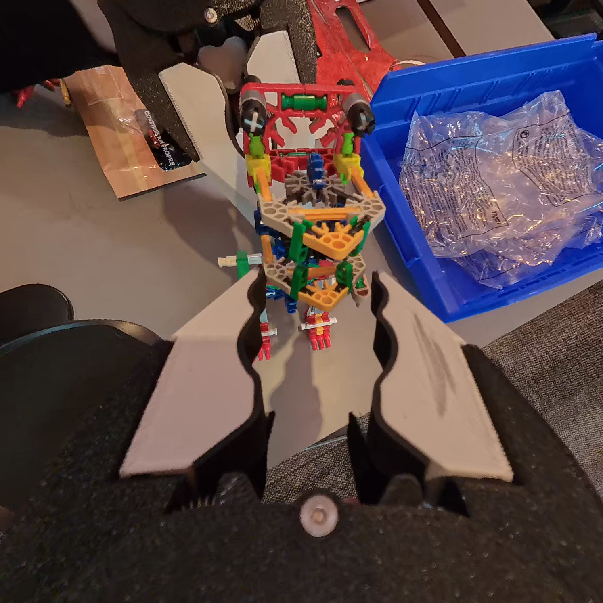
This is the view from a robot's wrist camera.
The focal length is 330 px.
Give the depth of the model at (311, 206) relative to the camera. It's roughly 126 mm from the lens.
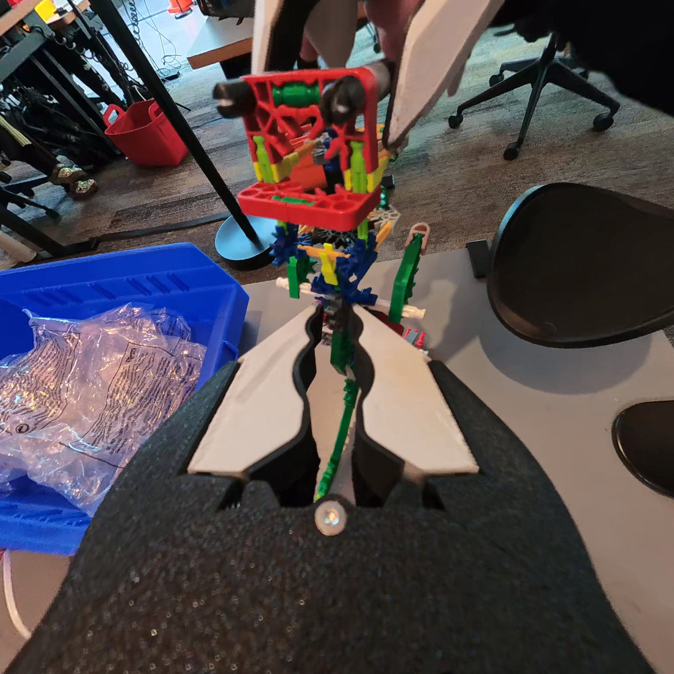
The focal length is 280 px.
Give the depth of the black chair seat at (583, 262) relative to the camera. It's roughly 177 mm from the lens.
